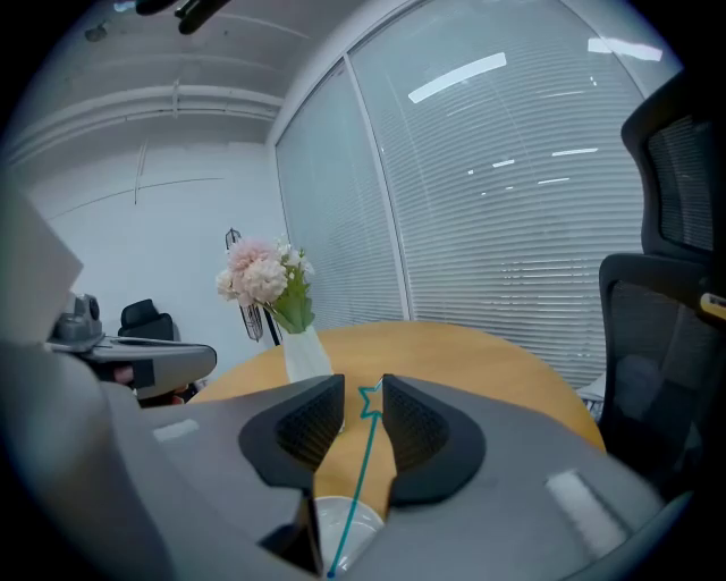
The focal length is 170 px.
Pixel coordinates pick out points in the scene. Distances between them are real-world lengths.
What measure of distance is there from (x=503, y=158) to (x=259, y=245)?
703 mm

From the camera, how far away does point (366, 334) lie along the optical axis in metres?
0.71

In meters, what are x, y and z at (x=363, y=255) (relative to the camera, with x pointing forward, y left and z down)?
(0.909, 0.002, -0.183)

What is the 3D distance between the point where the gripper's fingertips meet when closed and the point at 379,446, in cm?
24.4

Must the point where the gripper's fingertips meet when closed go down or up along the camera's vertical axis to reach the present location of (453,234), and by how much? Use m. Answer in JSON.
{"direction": "up", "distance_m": 0.257}

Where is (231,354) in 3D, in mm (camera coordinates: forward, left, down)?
(1237, 1158, 569)

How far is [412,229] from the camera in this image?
0.68 meters

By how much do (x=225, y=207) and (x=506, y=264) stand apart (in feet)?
6.67

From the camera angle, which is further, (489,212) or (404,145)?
(404,145)

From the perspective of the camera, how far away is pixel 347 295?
1.10m

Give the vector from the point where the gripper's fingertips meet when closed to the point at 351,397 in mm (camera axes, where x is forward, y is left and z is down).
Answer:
(255, 23, 198)

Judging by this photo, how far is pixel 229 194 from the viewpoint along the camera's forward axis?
1.26 metres

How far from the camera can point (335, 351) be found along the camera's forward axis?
61.0 centimetres

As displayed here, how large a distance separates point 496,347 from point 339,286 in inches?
36.35

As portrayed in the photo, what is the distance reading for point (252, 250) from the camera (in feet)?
0.53

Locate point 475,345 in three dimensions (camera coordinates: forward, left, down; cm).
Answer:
(45.1, -33.7, 16.8)

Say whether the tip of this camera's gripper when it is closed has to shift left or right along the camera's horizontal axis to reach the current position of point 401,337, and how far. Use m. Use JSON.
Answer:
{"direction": "right", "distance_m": 0.145}

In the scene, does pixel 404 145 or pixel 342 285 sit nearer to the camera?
pixel 404 145

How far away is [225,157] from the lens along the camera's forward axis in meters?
1.20

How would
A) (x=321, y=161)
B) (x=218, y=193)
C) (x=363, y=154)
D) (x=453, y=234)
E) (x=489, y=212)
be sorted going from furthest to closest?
(x=218, y=193) > (x=321, y=161) > (x=363, y=154) > (x=453, y=234) > (x=489, y=212)

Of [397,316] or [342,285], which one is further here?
[342,285]

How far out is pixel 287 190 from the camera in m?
1.33

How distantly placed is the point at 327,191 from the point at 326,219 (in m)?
0.18

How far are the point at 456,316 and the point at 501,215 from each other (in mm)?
406

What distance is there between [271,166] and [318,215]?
1.06 m

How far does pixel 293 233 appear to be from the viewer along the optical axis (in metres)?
1.42

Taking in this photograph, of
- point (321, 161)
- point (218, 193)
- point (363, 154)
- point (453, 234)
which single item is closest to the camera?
point (453, 234)
